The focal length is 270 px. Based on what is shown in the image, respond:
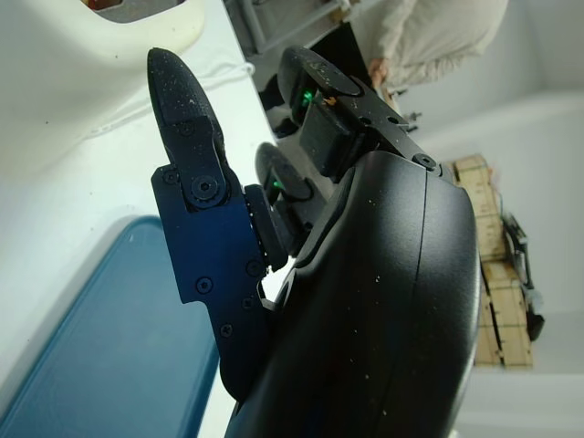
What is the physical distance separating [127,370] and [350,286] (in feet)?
0.849

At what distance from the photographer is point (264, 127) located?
0.554m

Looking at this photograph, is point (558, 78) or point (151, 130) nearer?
point (151, 130)

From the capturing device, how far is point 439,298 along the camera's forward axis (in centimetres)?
6.2

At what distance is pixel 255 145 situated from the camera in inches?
20.14

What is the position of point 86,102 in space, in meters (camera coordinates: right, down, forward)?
(-0.101, -0.057, 0.139)

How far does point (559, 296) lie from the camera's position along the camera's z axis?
2604mm

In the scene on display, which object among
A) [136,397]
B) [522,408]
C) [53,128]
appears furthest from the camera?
[522,408]

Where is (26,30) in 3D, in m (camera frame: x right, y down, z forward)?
(-0.092, -0.066, 0.094)

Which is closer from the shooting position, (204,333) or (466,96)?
(204,333)

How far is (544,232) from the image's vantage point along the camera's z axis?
2.644m

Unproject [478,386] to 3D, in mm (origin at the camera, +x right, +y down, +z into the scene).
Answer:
(1935, 1698, 2656)

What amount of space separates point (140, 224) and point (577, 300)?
3839 millimetres

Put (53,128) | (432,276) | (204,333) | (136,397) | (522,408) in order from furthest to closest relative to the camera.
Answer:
(522,408) → (204,333) → (136,397) → (53,128) → (432,276)

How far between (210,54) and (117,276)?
38.1 cm

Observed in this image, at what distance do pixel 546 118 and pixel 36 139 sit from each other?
12.280ft

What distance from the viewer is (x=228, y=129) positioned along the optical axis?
44.6 centimetres

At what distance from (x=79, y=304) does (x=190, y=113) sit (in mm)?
215

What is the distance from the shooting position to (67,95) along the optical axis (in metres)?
0.126

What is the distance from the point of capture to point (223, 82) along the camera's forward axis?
1.506 feet

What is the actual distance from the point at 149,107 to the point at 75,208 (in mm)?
151

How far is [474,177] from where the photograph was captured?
259.0 centimetres

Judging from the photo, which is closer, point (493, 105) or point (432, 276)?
point (432, 276)
